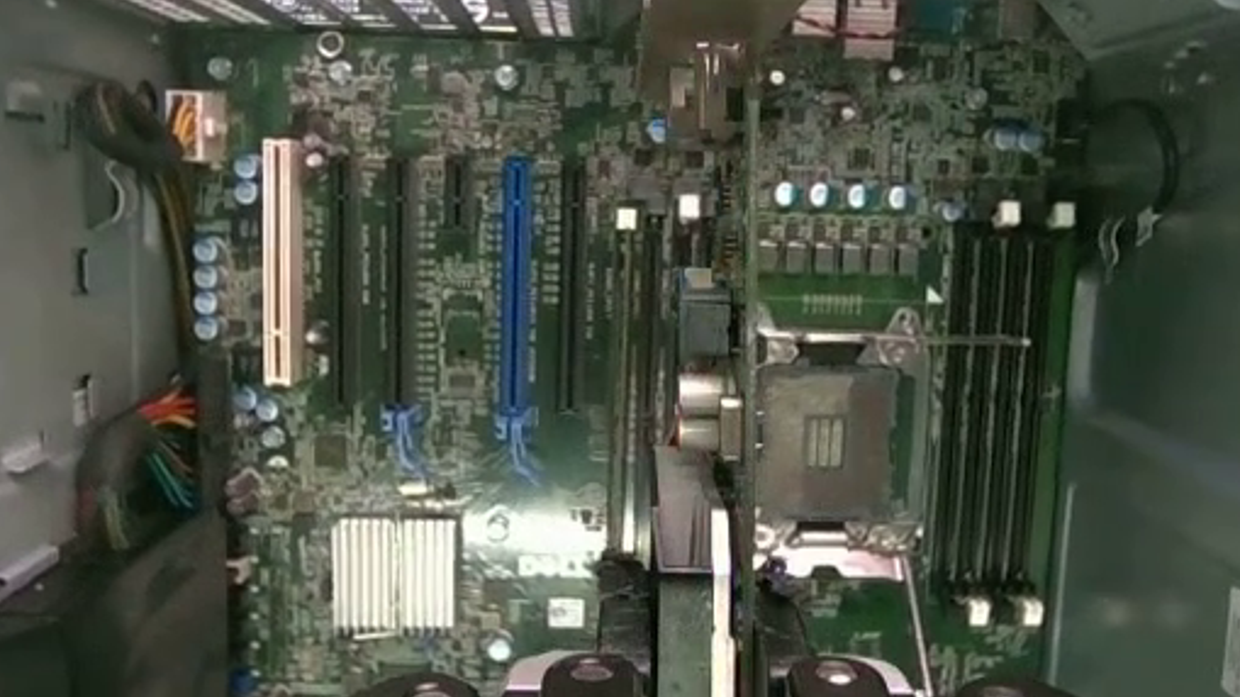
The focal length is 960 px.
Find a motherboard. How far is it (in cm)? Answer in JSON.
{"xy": [483, 288], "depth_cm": 34.8}
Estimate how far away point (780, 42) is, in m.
0.343
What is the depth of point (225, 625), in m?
0.333
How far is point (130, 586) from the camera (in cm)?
26.9
